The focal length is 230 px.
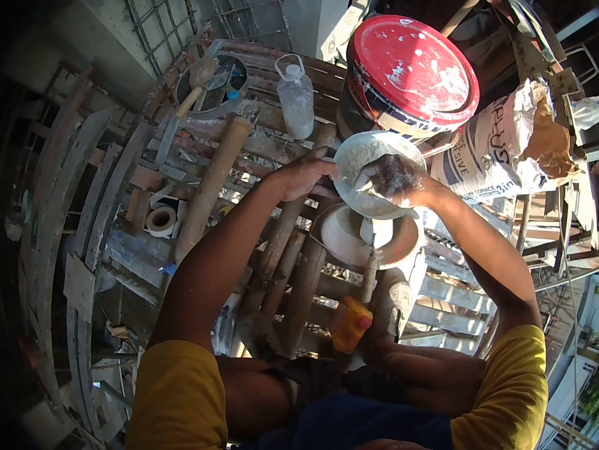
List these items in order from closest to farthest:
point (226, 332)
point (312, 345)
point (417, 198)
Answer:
point (417, 198), point (226, 332), point (312, 345)

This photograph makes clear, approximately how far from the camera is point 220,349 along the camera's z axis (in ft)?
1.91

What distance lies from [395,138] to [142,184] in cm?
74.4

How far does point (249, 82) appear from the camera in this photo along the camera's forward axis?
0.70 metres

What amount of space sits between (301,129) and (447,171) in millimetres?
448

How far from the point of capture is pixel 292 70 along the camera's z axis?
40.0 cm

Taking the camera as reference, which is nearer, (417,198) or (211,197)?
(417,198)

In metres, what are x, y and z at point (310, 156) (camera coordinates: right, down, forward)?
(0.017, -0.109, 0.355)

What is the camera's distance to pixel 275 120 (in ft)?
2.29

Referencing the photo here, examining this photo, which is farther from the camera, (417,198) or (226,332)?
(226,332)

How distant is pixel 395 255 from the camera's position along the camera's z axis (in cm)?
58.5

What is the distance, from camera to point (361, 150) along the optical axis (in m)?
0.41

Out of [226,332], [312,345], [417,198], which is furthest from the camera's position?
[312,345]

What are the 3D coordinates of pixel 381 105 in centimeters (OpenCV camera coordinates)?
(14.7, -22.1, 36.5)

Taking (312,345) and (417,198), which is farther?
(312,345)

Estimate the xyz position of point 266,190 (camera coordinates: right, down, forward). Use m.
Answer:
(-0.047, -0.049, 0.323)

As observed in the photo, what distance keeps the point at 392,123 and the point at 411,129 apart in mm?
43

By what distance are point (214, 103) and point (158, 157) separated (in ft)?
0.87

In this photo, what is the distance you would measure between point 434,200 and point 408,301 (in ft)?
1.28

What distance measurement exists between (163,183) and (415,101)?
2.415 ft

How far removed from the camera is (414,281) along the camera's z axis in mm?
581

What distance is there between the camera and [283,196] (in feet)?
1.17

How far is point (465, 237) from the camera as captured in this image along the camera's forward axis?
9.83 inches
